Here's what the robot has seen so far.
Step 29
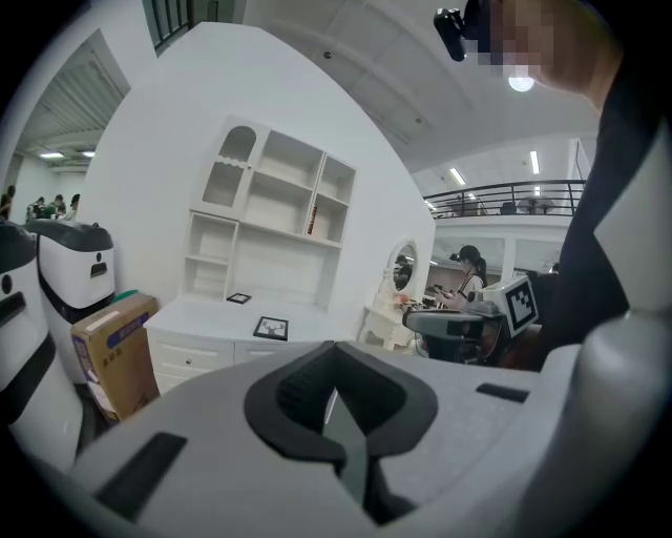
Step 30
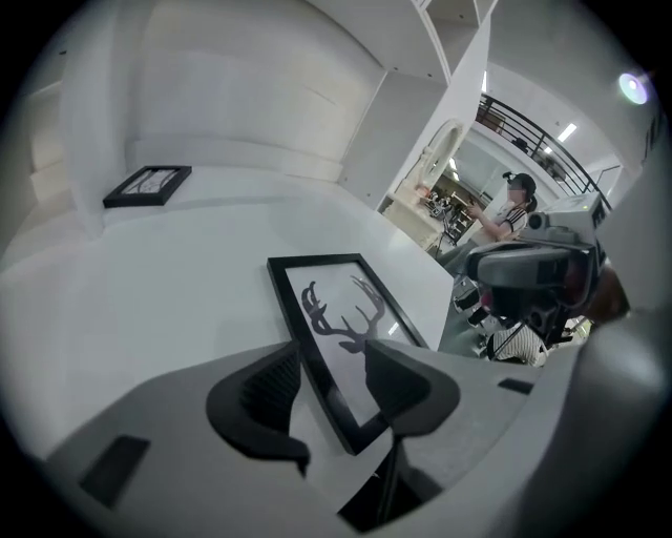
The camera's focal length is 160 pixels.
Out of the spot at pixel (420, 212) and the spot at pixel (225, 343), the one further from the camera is the spot at pixel (420, 212).
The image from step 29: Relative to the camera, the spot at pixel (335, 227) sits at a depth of 1.25 m.
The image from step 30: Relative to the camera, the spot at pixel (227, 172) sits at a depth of 0.30 m.
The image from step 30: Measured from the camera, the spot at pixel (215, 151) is 0.28 m away.
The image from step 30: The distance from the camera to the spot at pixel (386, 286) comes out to 0.25 m.
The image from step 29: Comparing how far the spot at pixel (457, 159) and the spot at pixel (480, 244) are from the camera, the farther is the spot at pixel (480, 244).
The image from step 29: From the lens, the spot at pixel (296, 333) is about 0.75 m away.
